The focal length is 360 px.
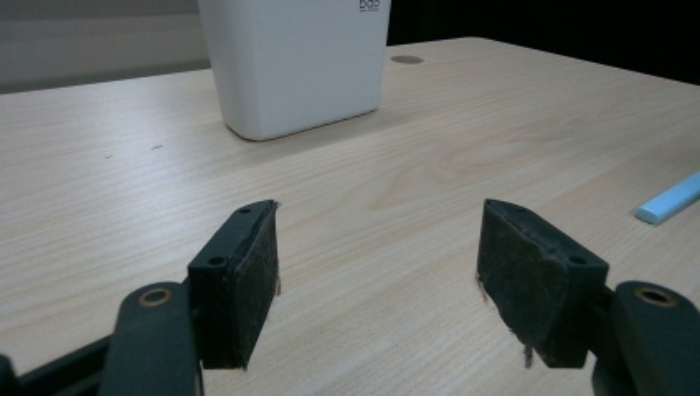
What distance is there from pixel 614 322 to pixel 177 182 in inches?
9.28

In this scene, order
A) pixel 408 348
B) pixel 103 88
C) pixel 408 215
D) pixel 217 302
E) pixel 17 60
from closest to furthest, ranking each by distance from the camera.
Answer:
pixel 217 302, pixel 408 348, pixel 408 215, pixel 103 88, pixel 17 60

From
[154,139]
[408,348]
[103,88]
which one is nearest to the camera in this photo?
[408,348]

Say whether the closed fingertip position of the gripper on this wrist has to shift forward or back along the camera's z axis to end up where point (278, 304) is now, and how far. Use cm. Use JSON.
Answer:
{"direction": "forward", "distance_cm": 4.2}

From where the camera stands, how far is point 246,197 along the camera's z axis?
222mm

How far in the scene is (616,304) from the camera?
2.46 inches

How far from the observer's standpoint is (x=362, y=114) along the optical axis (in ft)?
1.101

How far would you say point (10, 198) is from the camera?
21.2 cm

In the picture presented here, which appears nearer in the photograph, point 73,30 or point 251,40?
point 251,40

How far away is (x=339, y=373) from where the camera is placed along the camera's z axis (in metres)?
0.131

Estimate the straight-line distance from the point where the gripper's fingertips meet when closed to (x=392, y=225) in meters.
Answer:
0.092

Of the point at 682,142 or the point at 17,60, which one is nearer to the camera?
the point at 682,142

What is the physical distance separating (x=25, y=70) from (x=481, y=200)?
1691mm

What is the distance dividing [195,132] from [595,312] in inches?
11.74

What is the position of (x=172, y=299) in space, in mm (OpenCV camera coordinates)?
(-33, 19, 65)

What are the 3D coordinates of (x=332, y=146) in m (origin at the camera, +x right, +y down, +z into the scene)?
(-0.014, -0.041, 0.283)

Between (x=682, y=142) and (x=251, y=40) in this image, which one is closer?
(x=251, y=40)

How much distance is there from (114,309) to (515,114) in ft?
1.168

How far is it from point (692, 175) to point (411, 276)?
227 millimetres

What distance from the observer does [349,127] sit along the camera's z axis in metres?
0.312

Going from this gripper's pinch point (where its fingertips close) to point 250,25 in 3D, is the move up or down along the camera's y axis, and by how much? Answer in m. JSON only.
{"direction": "up", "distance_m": 0.119}

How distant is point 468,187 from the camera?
239mm

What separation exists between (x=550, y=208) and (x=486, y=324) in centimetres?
10.9

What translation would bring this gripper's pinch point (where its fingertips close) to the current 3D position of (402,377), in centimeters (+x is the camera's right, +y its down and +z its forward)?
(0.9, 5.8, 1.8)

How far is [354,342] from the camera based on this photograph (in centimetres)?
14.2

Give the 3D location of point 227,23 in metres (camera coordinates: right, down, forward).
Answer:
(-0.081, -0.115, 0.234)

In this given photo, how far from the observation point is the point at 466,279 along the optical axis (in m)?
0.171
